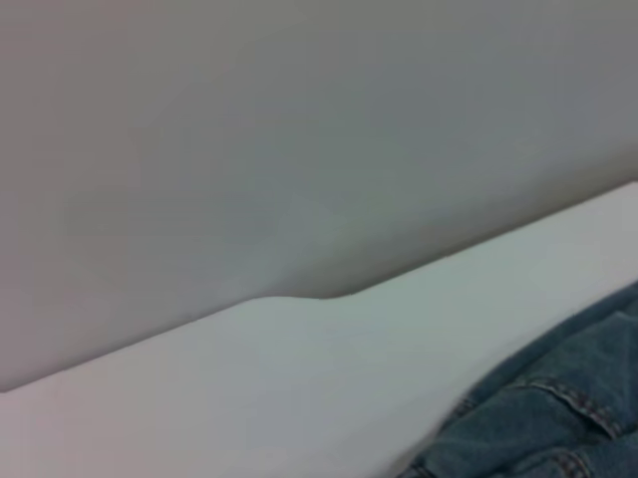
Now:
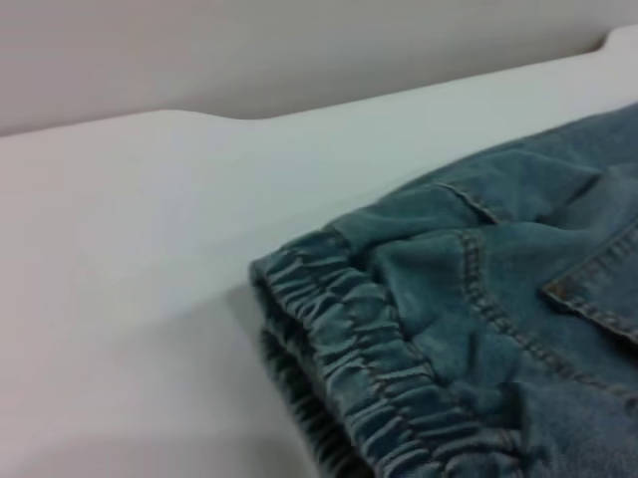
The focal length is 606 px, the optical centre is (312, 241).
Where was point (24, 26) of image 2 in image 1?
[125, 263]
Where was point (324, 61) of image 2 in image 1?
[408, 222]
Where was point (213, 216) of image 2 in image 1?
[308, 421]
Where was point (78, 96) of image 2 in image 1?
[179, 303]
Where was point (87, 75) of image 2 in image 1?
[185, 286]
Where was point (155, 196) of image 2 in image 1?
[251, 403]
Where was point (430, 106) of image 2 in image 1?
[524, 253]
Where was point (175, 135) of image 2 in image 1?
[269, 327]
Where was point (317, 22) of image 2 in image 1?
[396, 194]
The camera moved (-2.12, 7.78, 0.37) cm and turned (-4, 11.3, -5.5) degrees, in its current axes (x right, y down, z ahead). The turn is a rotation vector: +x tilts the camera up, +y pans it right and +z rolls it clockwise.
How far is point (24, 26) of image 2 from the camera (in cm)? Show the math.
In image 1: (125, 263)
Lens distortion: small
Corrected for the turn = (125, 263) rotated by (4, -11.3, 5.5) degrees = (-16, 195)
Parallax in y = 195 - 26 = 169 px
Pixels from centre = 195 - 241 = -46 px
Depth = (focal length × move down - pixels from centre × move ahead) / parallax = (606 × 7.78 - (-46) × 0.37) / 169 = (4714.68 - (-17.02)) / 169 = 4731.7 / 169 = 28.0 cm
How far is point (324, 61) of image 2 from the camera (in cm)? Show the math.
In image 1: (408, 222)
Lens distortion: small
Corrected for the turn = (408, 222) rotated by (4, -11.3, 5.5) degrees = (291, 183)
Parallax in y = 183 - 61 = 122 px
Pixels from centre = 183 - 241 = -58 px
Depth = (focal length × move down - pixels from centre × move ahead) / parallax = (606 × 7.78 - (-58) × 0.37) / 122 = (4714.68 - (-21.46)) / 122 = 4736.14 / 122 = 38.8 cm
